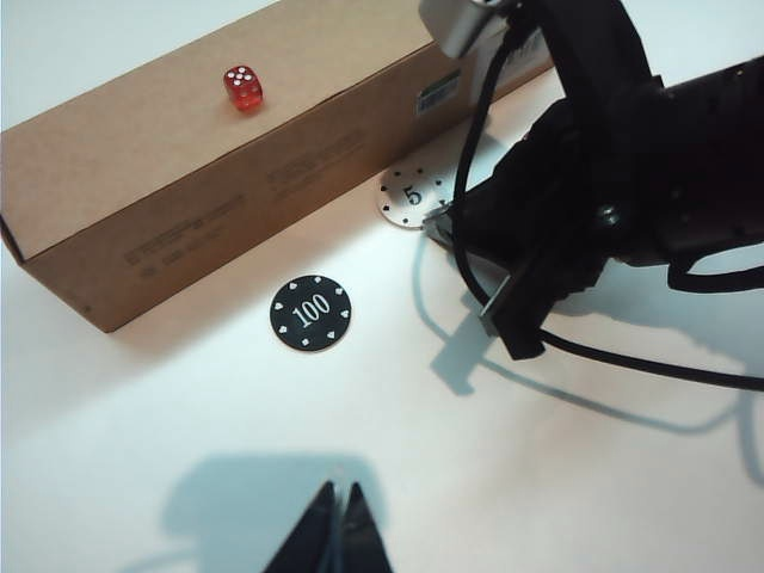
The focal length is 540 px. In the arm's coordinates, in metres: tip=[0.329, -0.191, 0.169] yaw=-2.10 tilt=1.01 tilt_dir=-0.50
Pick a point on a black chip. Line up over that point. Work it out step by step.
Black chip: at (312, 305)
Going straight down, the gripper lands at: (378, 552)
Error right in the picture ≈ -0.036 m
Error up in the picture ≈ 0.104 m
Picture right, in the arm's axes = (cos(yaw), sin(yaw)) = (cos(-2.10), sin(-2.10)) = (-0.505, -0.863)
Picture up, in the arm's axes = (-sin(yaw), cos(yaw)) = (0.863, -0.505)
Move = error right * picture right + error up * picture up = -0.036 * (-0.505, -0.863) + 0.104 * (0.863, -0.505) = (0.108, -0.021) m
Goal = tip + move = (0.329, -0.191) + (0.108, -0.021) = (0.437, -0.212) m
Length of the move = sqrt(0.108^2 + (-0.021)^2) = 0.110 m
Lined up already (within 0.02 m)? 0.110 >= 0.02, so no
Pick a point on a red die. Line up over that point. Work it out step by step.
Red die: at (242, 84)
Going straight down, the gripper lands at: (378, 552)
Error right in the picture ≈ -0.055 m
Error up in the picture ≈ 0.161 m
Picture right, in the arm's axes = (cos(yaw), sin(yaw)) = (cos(-2.10), sin(-2.10)) = (-0.505, -0.863)
Picture up, in the arm's axes = (-sin(yaw), cos(yaw)) = (0.863, -0.505)
Move = error right * picture right + error up * picture up = -0.055 * (-0.505, -0.863) + 0.161 * (0.863, -0.505) = (0.167, -0.034) m
Goal = tip + move = (0.329, -0.191) + (0.167, -0.034) = (0.496, -0.225) m
Length of the move = sqrt(0.167^2 + (-0.034)^2) = 0.170 m
Lined up already (within 0.02 m)? 0.170 >= 0.02, so no
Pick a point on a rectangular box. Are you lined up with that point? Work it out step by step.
Rectangular box: at (141, 184)
Going straight down, the gripper lands at: (378, 552)
Error right in the picture ≈ -0.091 m
Error up in the picture ≈ 0.120 m
Picture right, in the arm's axes = (cos(yaw), sin(yaw)) = (cos(-2.10), sin(-2.10)) = (-0.505, -0.863)
Picture up, in the arm's axes = (-sin(yaw), cos(yaw)) = (0.863, -0.505)
Move = error right * picture right + error up * picture up = -0.091 * (-0.505, -0.863) + 0.120 * (0.863, -0.505) = (0.150, 0.018) m
Goal = tip + move = (0.329, -0.191) + (0.150, 0.018) = (0.479, -0.173) m
Length of the move = sqrt(0.150^2 + 0.018^2) = 0.151 m
Lined up (within 0.02 m)? 0.151 >= 0.02, so no
